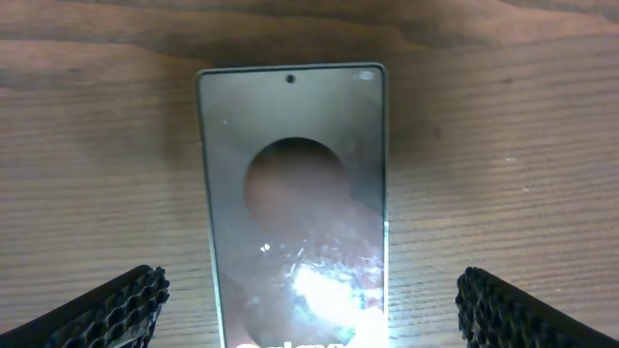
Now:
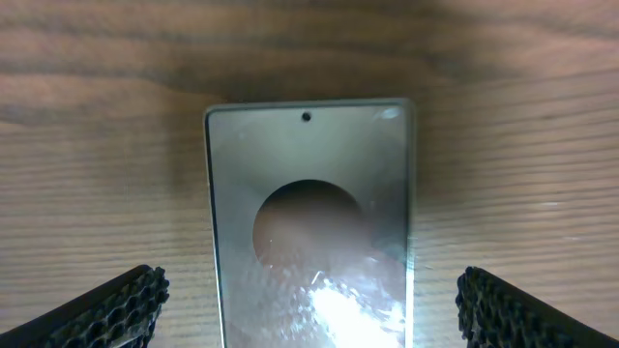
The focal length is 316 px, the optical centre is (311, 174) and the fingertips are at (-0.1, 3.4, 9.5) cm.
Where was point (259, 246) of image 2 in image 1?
[249, 201]
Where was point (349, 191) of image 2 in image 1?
[331, 148]
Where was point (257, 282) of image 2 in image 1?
[249, 243]
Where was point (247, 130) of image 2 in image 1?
[236, 91]
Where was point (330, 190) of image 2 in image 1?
[313, 147]
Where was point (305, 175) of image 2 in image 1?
[290, 133]
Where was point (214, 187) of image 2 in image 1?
[206, 146]
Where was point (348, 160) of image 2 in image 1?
[329, 119]
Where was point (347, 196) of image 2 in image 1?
[329, 153]
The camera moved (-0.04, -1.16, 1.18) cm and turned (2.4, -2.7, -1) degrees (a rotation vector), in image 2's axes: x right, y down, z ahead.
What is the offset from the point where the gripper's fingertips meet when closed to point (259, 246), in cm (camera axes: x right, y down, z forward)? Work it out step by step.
In image 1: (249, 201)
Lens distortion: small
With the camera's turn undone = (249, 201) rotated by (-2.4, 2.7, 1) degrees = (264, 213)
Shift in y = 213 - 246 = -33 px
Pixels from centre = 213 - 174 = 39 px
Depth = (focal length * move down - pixels from centre * move ahead) / shift = (316 * (-1.16) - 39 * 1.18) / (-33) = (-366.56 - 46.02) / (-33) = -412.58 / (-33) = 12.5 cm
Right of the camera = (x - centre x) * depth / focal length = (259 - 311) * 12.5 / 316 = -2.1 cm
Down from the camera = (y - centre y) * depth / focal length = (246 - 174) * 12.5 / 316 = 2.8 cm
Offset = (right, down, depth) - fingertips = (-2.1, 2.8, 12.5) - (-0.1, 3.4, 9.5) = (-2.0, -0.6, 3.0) cm
Would the fingertips close on that exact spot? no
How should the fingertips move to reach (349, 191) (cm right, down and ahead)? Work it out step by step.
In image 1: (331, 148)
Lens distortion: small
With the camera's turn undone = (331, 148) rotated by (-2.4, 2.7, 1) degrees = (346, 162)
Shift in y = 162 - 191 = -29 px
Pixels from centre = 162 - 174 = -12 px
Depth = (focal length * move down - pixels from centre * move ahead) / shift = (316 * (-1.16) - (-12) * 1.18) / (-29) = (-366.56 - (-14.16)) / (-29) = -352.4 / (-29) = 12.2 cm
Right of the camera = (x - centre x) * depth / focal length = (349 - 311) * 12.2 / 316 = 1.5 cm
Down from the camera = (y - centre y) * depth / focal length = (191 - 174) * 12.2 / 316 = 0.7 cm
Offset = (right, down, depth) - fingertips = (1.5, 0.7, 12.2) - (-0.1, 3.4, 9.5) = (1.6, -2.7, 2.7) cm
Would the fingertips close on that exact spot? no
